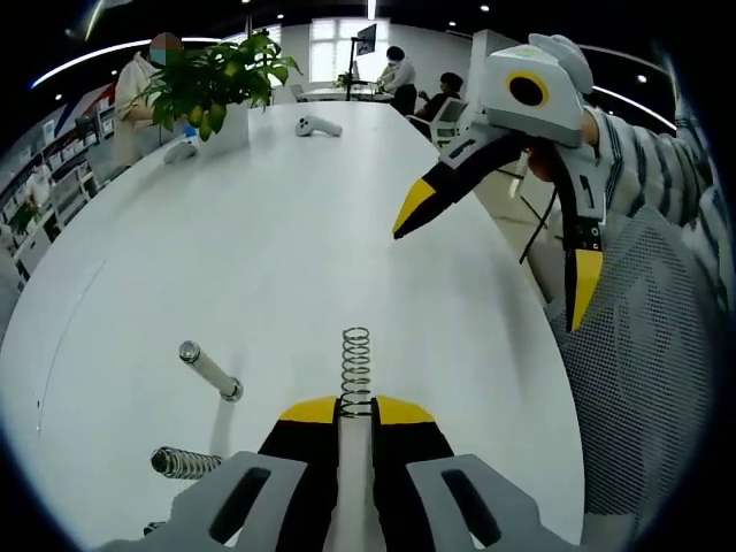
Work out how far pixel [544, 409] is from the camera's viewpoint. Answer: 5.1 in
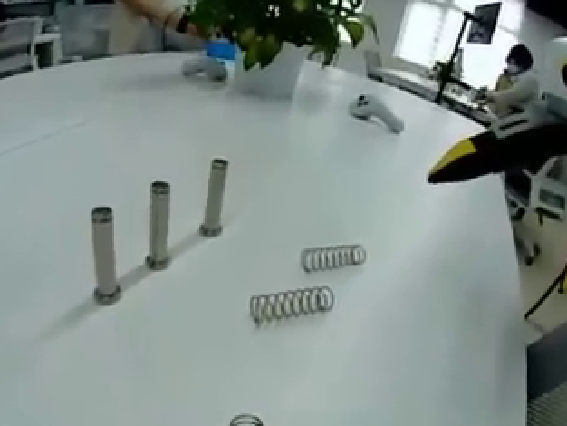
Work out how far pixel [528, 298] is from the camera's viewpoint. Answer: 79.2 in
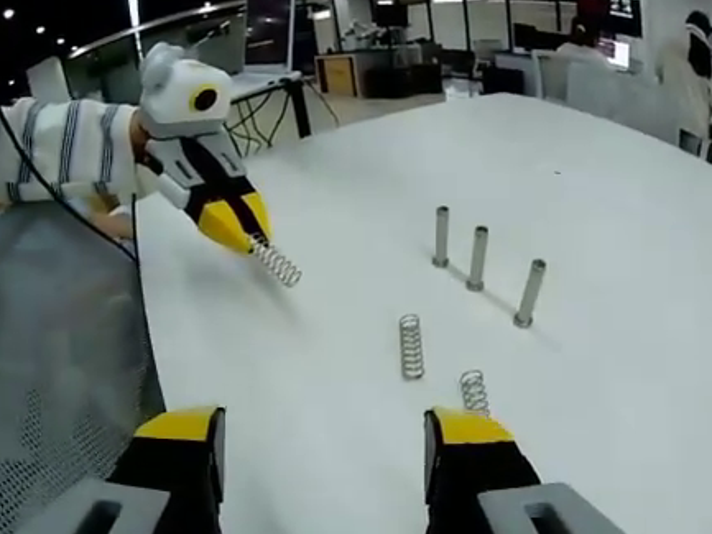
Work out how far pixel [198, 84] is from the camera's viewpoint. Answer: 9.2 in
